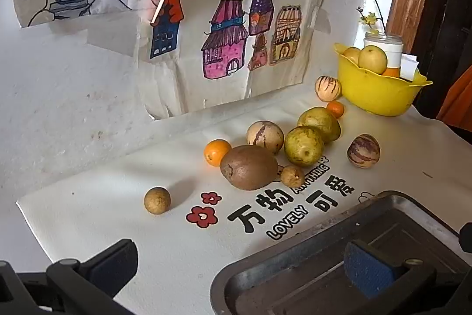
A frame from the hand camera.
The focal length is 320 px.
Is it the white printed mat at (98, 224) or the brown kiwi that's closer to the camera?
Answer:
white printed mat
What's nearer the camera in this picture, the yellow bowl or the small brown longan?
Answer:
small brown longan
Before I pick it up, is the small brown longan wider than 2 inches? True or false?
Answer:
False
I'm curious how wide the brown kiwi is. [inches]
Answer:
2.5
